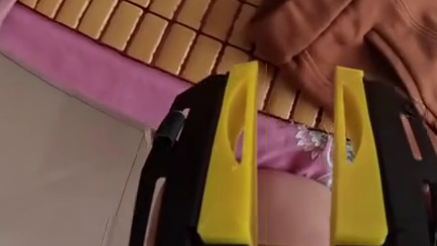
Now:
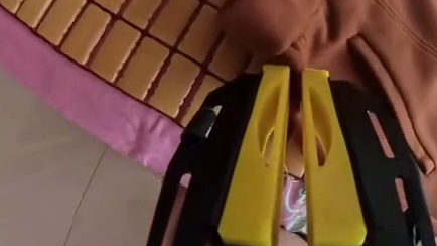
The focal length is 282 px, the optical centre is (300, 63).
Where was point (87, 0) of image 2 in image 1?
[143, 10]
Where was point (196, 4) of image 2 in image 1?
[237, 5]
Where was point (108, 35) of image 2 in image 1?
[167, 37]
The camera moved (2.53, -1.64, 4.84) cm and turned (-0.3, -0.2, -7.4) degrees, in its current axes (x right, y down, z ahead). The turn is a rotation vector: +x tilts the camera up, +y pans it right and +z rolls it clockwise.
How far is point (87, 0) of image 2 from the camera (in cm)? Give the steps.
In image 1: (143, 10)
Lens distortion: too large to triangulate
Depth ≈ 15.5 cm
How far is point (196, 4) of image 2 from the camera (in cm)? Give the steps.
In image 1: (237, 5)
Lens distortion: too large to triangulate
Depth ≈ 18.4 cm
